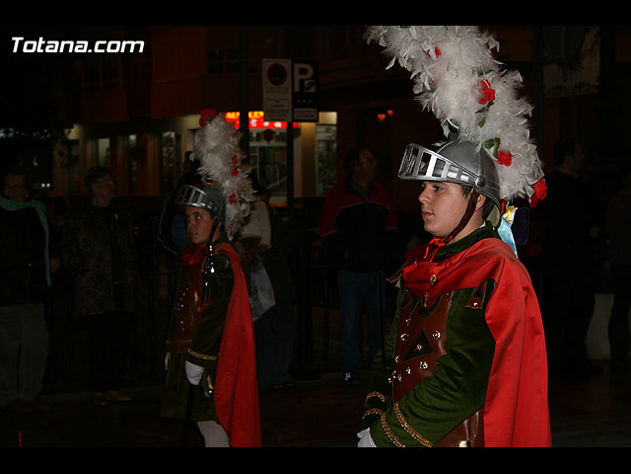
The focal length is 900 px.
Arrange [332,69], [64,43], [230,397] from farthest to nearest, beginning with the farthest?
1. [64,43]
2. [332,69]
3. [230,397]

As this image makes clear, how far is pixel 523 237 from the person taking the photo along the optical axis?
4.52 metres

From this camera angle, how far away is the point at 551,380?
8.94 meters

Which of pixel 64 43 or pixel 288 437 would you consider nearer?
pixel 288 437

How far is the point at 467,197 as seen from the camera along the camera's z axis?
11.5 feet

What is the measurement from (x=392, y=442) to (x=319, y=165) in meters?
32.6

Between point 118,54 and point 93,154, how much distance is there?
19.9 ft

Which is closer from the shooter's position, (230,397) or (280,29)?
(230,397)

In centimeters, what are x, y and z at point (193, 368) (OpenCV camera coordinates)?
(-70, 75, 513)

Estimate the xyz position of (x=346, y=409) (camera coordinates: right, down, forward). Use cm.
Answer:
(27, 149, 775)

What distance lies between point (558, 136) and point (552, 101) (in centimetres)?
109

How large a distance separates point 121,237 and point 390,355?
4.75 m

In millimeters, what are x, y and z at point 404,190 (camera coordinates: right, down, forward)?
(2861, -1501, 28703)

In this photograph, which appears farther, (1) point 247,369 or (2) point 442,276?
(1) point 247,369

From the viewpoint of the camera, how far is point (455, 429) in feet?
10.9

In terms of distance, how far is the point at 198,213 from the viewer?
18.2ft

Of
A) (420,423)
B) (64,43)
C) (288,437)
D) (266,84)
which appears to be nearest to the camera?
(420,423)

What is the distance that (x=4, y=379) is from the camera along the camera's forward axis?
759 centimetres

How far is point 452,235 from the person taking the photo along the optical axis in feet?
11.6

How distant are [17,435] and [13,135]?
2246 centimetres

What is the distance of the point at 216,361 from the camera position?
523 centimetres

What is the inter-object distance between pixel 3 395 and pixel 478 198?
5.42 m

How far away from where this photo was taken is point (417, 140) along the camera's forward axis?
2769 centimetres
